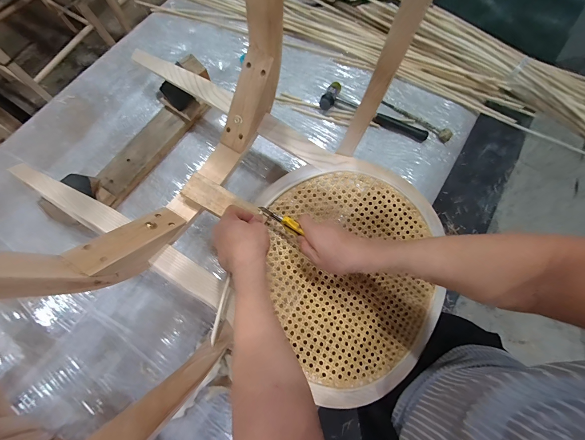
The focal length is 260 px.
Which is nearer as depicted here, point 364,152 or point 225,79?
point 364,152

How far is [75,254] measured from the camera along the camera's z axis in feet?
1.142

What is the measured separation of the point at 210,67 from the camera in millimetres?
755

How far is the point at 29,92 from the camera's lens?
1483 millimetres

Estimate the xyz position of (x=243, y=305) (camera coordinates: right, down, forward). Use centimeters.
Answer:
(-6.1, 10.7, 33.0)

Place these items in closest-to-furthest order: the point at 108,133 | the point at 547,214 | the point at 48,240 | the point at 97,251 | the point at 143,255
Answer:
the point at 97,251, the point at 143,255, the point at 48,240, the point at 108,133, the point at 547,214

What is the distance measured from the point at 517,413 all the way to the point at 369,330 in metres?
0.289

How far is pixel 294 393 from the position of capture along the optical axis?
0.914 feet

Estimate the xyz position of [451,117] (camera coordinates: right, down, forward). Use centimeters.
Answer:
(42.3, -27.1, 69.8)

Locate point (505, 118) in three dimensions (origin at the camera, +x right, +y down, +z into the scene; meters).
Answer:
(0.549, -0.262, 0.679)

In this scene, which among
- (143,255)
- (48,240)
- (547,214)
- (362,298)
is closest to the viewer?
(143,255)

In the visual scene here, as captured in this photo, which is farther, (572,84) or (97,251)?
(572,84)

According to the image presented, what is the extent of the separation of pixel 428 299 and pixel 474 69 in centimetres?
61.1

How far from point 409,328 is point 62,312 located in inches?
28.42

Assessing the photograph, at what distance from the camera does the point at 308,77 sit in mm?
726

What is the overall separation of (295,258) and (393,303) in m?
0.221

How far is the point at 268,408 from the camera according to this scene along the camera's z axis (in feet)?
0.848

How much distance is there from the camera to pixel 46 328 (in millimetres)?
547

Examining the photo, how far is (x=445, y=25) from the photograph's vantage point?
685 millimetres

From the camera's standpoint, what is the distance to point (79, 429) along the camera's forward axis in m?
0.501

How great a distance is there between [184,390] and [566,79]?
3.277ft

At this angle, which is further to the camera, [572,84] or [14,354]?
[572,84]

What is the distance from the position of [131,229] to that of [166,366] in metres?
0.303
